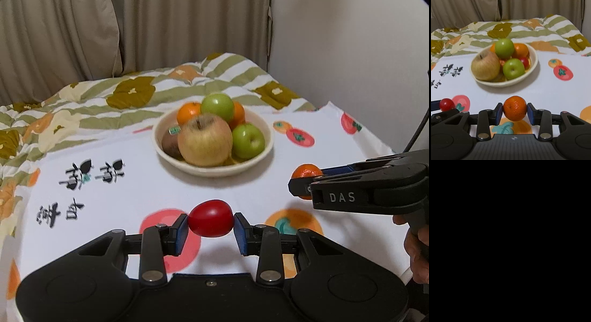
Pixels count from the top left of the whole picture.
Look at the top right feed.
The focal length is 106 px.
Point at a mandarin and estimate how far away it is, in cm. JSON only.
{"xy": [515, 108], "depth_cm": 12.9}
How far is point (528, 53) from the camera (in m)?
0.310
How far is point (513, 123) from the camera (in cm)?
20.1
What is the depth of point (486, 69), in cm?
22.1
